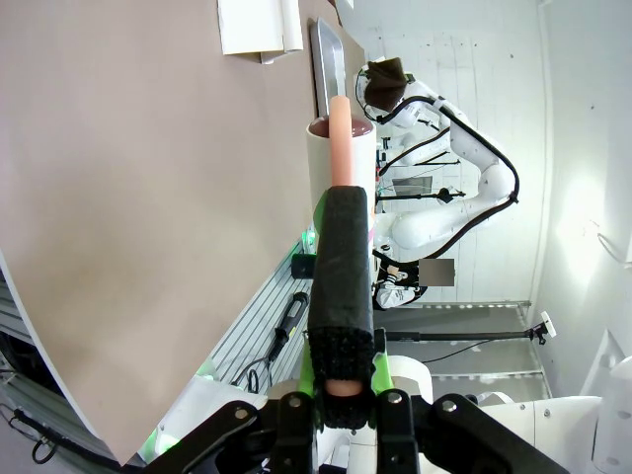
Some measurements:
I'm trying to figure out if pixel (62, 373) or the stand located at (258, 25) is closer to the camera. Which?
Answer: pixel (62, 373)
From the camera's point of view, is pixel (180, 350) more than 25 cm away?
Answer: yes
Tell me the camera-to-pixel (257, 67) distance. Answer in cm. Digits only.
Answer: 50.9
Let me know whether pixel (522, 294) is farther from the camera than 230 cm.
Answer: yes
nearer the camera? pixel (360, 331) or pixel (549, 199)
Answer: pixel (360, 331)
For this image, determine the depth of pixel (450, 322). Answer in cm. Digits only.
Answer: 401.2
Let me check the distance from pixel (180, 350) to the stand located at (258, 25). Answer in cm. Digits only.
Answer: 41.1
